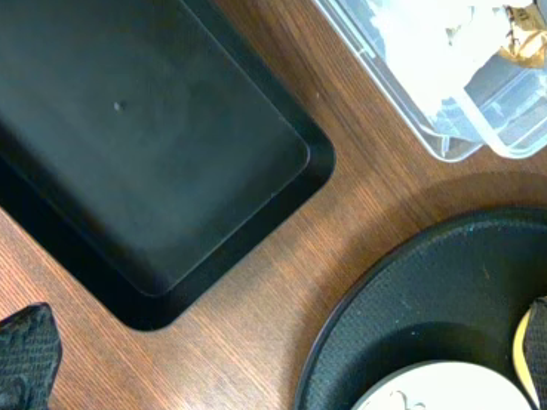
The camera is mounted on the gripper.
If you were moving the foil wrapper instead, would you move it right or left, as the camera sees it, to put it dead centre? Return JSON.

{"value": "left"}

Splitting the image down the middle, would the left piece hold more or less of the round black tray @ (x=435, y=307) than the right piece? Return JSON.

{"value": "less"}

